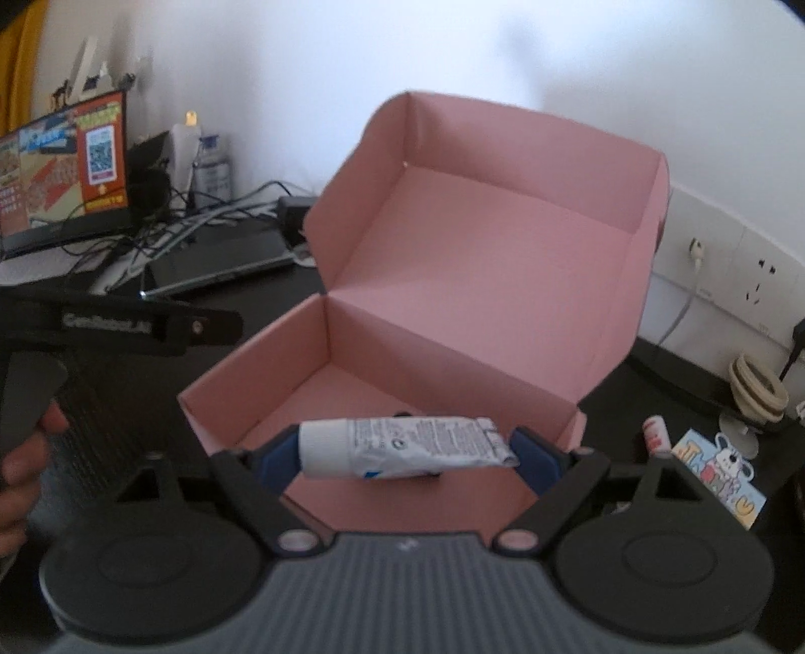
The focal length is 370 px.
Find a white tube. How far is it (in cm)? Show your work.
Pixel: (403, 448)
Opposite edges: (399, 416), (402, 478)
Size in the image = √((402 − 399)² + (478 − 416)²) = 62 px
True size ≈ 2.2 cm
Depth = focal length × true size / size in the image = 370 × 2.2 / 62 = 13.1 cm
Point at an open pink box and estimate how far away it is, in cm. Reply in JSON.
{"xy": [483, 282], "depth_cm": 20.8}
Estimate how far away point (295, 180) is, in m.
0.505
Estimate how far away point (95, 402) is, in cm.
21.5
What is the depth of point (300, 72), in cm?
39.8
